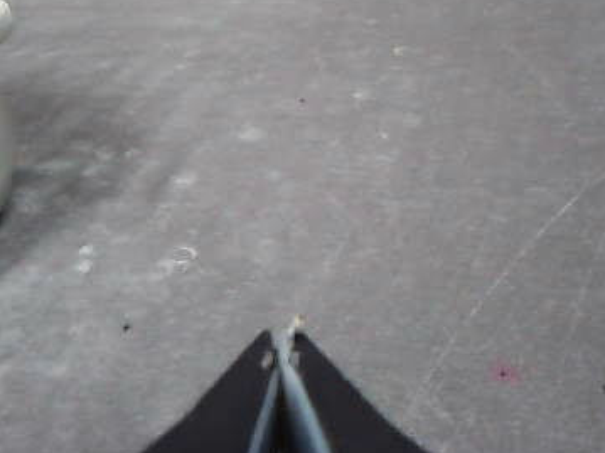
(1) Report the depth value at the spot at pixel (x=285, y=319).
[1] 20.5 cm [2] 32.9 cm
Solution: 2
(2) Report the depth value at the spot at pixel (x=182, y=317).
[1] 63.5 cm [2] 33.5 cm
Solution: 2
(3) Report the depth value at the spot at pixel (x=526, y=344).
[1] 64.7 cm [2] 136.4 cm [3] 30.7 cm
Solution: 3
(4) Report the depth value at the spot at pixel (x=260, y=29).
[1] 131.6 cm [2] 64.4 cm
Solution: 2
(5) Report the depth value at the spot at pixel (x=140, y=309).
[1] 34.2 cm [2] 59.5 cm
Solution: 1
(6) Report the depth value at the spot at pixel (x=238, y=261).
[1] 36.6 cm [2] 19.3 cm [3] 69.3 cm
Solution: 1
(7) distance from camera to the spot at pixel (x=230, y=425)?
[1] 4.8 cm [2] 36.5 cm [3] 9.4 cm [4] 18.5 cm
Solution: 3
(8) What's the straight distance from the spot at pixel (x=230, y=425) over to the spot at pixel (x=285, y=319)?
[1] 23.5 cm [2] 48.2 cm
Solution: 1
